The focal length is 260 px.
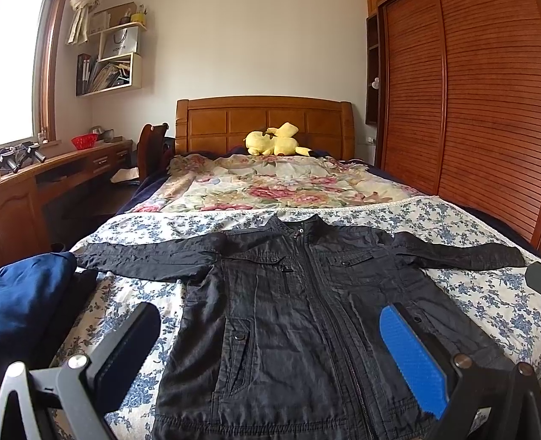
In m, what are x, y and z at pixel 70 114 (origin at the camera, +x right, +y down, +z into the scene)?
(-1.562, -0.841, 1.483)

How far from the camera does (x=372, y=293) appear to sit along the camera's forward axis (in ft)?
1.59

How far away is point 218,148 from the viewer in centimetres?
195.0

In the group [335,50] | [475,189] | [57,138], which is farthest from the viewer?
[335,50]

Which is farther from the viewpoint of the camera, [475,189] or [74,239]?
[74,239]

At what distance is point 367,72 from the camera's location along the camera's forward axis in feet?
6.41

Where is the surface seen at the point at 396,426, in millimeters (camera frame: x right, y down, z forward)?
(147, 238, 206)

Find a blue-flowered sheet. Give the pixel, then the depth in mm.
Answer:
(487, 296), 426 mm

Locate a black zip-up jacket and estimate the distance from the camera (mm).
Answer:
(287, 330), 382 mm

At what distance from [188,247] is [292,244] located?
27.1cm

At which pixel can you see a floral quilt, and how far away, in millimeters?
(274, 185), 1363 millimeters

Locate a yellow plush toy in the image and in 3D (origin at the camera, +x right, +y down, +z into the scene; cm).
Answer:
(274,140), at (2.9, -58.0, 185.3)

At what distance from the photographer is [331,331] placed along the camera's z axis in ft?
1.22

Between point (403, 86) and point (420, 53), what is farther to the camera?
point (403, 86)

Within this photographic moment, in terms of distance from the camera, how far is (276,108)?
1955 millimetres

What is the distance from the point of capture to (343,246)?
679 millimetres

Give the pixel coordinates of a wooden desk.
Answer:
[18,202]

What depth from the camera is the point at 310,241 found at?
71.4 centimetres

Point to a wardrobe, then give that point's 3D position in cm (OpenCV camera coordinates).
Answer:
[466,95], at (90.7, -58.9, 86.1)

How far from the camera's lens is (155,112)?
1912mm

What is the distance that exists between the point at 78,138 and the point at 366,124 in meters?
2.35

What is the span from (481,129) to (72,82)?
2642 mm

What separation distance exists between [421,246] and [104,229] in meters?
0.97
